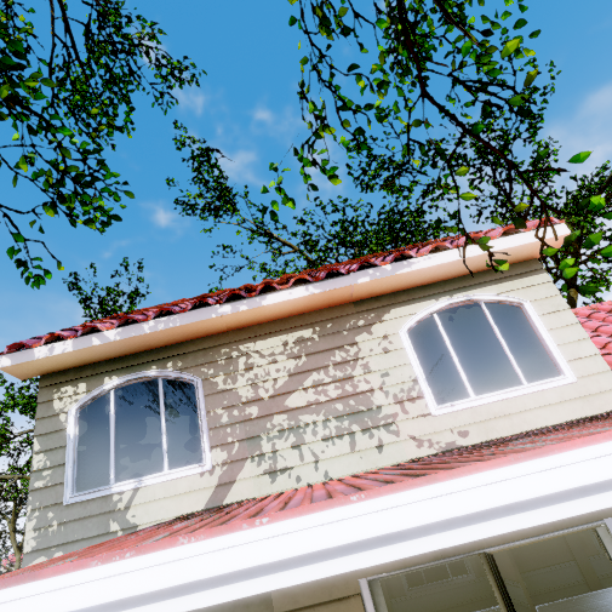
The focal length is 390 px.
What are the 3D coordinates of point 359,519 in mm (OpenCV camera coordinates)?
(253, 1024, 1802)

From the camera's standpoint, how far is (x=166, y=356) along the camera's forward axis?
19.0 feet

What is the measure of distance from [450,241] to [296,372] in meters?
3.26

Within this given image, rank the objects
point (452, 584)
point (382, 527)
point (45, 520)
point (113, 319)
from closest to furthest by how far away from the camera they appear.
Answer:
1. point (382, 527)
2. point (45, 520)
3. point (113, 319)
4. point (452, 584)

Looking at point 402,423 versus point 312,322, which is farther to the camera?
point 312,322

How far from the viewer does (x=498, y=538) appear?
4.42m

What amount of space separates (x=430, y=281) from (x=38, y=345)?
19.7 feet

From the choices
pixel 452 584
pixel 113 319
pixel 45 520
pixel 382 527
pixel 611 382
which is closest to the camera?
pixel 382 527

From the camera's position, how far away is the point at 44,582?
5.60ft

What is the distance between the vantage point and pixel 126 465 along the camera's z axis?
5.05 m

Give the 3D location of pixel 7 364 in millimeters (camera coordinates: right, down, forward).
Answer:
(-4322, 854, 5347)

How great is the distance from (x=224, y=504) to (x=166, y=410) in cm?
159

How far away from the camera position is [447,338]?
5785 millimetres

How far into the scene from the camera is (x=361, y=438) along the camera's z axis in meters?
5.07

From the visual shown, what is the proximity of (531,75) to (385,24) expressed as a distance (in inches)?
57.6

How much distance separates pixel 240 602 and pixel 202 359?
10.3 ft

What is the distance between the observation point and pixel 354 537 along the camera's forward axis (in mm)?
1762

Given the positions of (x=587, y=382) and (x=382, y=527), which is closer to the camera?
(x=382, y=527)

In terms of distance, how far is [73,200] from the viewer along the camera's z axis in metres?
4.10

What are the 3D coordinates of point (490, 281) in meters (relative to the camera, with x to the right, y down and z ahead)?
(2.85, -0.35, 6.23)

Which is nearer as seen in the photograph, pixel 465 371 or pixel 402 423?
pixel 402 423

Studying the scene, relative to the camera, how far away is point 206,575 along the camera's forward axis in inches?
67.0

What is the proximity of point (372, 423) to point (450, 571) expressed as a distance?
8726 millimetres
